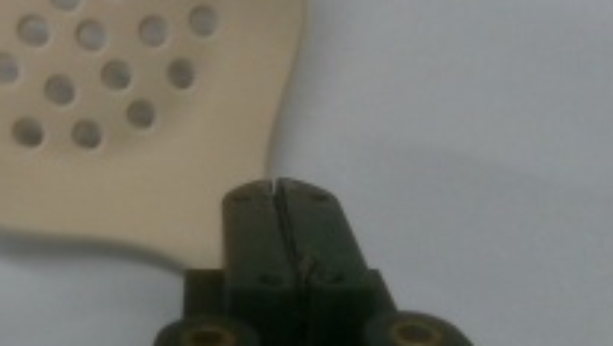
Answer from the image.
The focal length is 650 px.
Checking: how far is pixel (451,84) from my camera right now, in centimeters? -> 16.7
Checking: how far is pixel (51,279) from my camera right now, in centimeters? -> 14.6
Checking: how far is pixel (193,107) from my camera right now, in centimeters? -> 14.9
Checking: how far is pixel (170,226) from my camera right now, in centimeters? -> 14.3
Checking: how far is pixel (202,258) from my camera right now, in centimeters? -> 14.0
Checking: how far is pixel (460,51) from my camera right now, in centimeters? -> 16.9
Based on this photo, what's the distance between pixel (327,243) and pixel (460,51), in centimeters? -> 9.5
Along the viewing direction, how far away is pixel (327,243), in centimeters? -> 9.0
